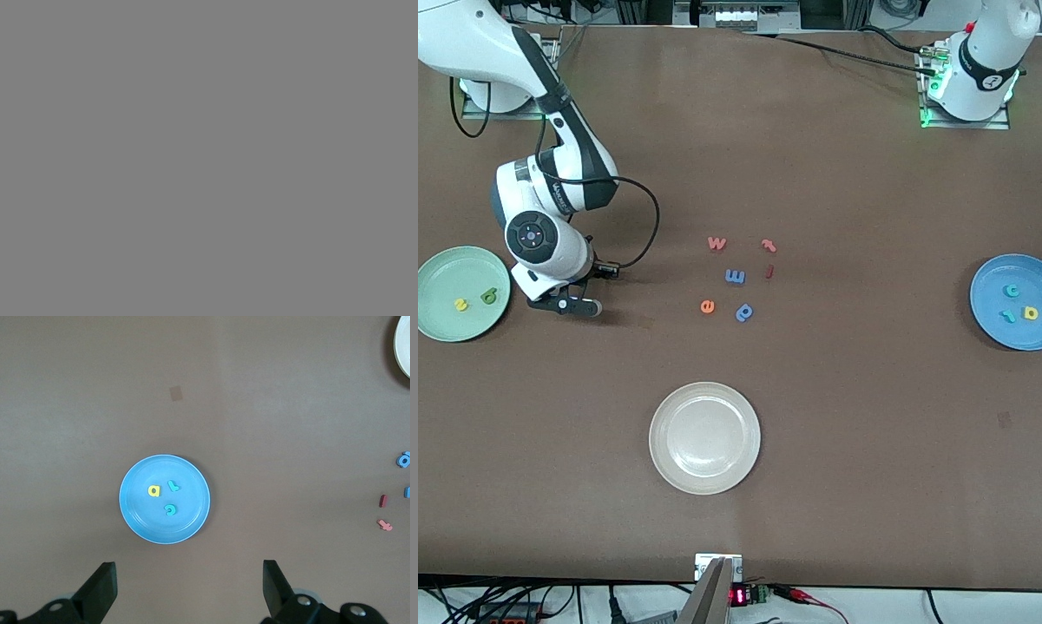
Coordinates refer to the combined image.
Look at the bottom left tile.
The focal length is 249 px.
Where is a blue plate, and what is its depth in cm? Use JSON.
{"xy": [134, 516], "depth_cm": 56.0}
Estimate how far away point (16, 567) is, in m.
0.592
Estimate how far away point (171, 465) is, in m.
0.547
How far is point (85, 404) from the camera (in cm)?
54.3
